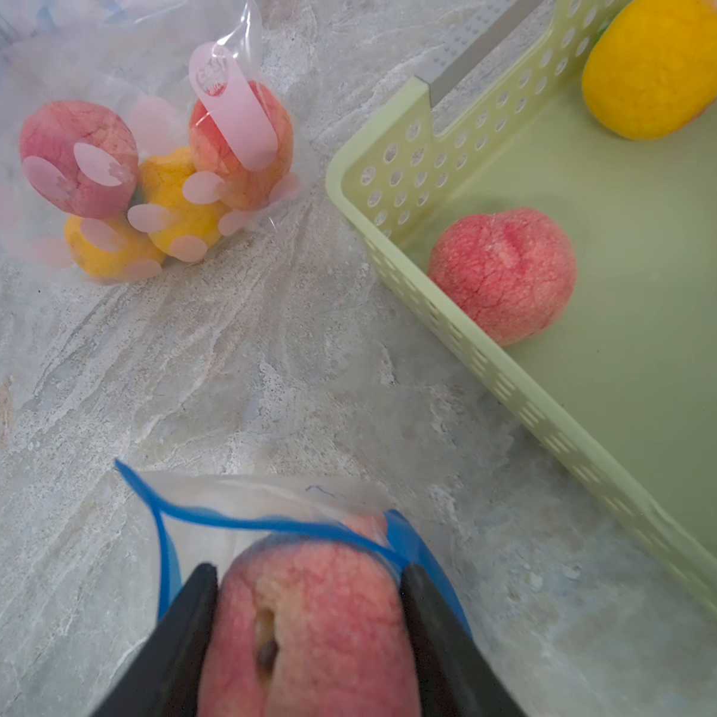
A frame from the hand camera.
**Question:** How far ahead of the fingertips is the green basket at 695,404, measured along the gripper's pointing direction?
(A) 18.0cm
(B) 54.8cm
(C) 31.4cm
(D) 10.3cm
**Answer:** D

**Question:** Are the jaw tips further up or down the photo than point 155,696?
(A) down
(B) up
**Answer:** B

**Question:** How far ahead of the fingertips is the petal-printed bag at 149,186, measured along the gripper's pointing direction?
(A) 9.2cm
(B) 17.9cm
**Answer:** B

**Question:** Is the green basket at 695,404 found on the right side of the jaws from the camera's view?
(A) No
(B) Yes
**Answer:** B

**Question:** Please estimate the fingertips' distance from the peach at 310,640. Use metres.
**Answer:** 0.015m.

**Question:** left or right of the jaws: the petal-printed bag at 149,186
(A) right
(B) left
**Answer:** B

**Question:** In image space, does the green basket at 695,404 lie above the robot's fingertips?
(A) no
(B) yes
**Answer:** B

